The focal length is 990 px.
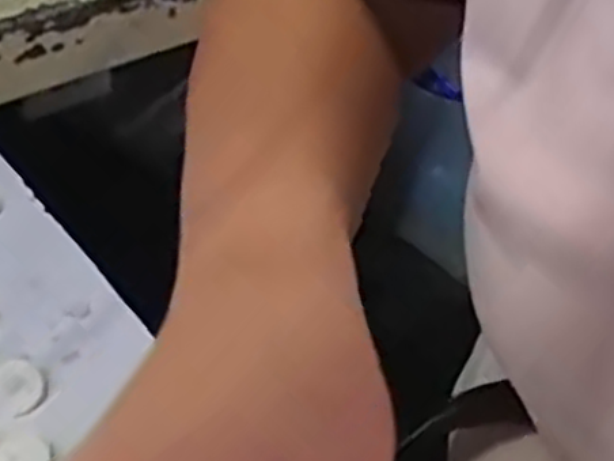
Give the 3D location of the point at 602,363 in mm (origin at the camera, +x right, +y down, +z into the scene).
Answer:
(73, 33, 244)

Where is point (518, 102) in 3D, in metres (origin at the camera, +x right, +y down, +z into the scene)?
(0.057, -0.034, 0.271)

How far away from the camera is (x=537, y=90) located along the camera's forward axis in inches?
10.46

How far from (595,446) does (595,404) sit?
0.01 m

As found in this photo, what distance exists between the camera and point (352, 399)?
21.8cm

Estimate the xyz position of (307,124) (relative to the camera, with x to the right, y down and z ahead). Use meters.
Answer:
(0.000, -0.032, 0.308)

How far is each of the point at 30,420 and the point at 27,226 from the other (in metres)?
0.12

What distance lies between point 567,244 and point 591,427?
0.05m

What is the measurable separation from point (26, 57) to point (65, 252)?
0.18m

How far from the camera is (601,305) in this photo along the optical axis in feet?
0.79

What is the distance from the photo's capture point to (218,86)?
358 millimetres

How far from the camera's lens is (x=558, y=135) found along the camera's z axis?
25.8 centimetres

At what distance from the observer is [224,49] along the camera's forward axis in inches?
14.64

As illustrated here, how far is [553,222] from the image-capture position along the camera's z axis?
253mm

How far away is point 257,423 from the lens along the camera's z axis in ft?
0.64

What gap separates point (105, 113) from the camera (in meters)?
0.96
